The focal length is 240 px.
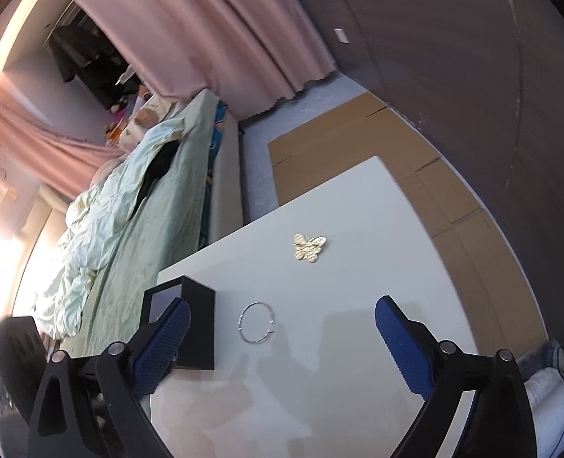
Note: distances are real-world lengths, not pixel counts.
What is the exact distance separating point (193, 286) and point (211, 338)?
7.3 centimetres

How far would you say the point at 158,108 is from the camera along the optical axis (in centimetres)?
142.4

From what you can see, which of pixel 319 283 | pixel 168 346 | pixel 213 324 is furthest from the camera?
pixel 213 324

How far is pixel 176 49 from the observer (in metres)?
1.06

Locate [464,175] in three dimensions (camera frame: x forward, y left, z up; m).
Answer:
(0.604, -0.606, 0.183)

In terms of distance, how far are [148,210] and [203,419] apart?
62.8 centimetres

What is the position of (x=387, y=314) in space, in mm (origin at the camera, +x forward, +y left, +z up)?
(96, -48, -39)

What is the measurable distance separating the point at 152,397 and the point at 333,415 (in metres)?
0.30

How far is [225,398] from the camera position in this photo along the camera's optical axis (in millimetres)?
223

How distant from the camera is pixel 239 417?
200 mm

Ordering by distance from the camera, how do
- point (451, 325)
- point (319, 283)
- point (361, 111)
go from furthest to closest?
point (361, 111), point (319, 283), point (451, 325)

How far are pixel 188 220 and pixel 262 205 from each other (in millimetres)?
496

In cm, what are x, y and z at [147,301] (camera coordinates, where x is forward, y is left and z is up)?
(31.3, 20.9, -11.1)

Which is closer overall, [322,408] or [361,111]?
[322,408]

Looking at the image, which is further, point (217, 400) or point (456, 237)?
point (456, 237)

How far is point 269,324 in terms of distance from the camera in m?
0.25

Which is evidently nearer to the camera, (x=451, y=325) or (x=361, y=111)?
(x=451, y=325)

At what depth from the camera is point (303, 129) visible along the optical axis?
48.86 inches

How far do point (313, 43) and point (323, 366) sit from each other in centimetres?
165.3

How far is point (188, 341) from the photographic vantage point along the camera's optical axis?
241mm

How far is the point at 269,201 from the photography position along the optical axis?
1.07 meters

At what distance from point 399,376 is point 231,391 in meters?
0.18

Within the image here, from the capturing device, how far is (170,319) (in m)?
0.09
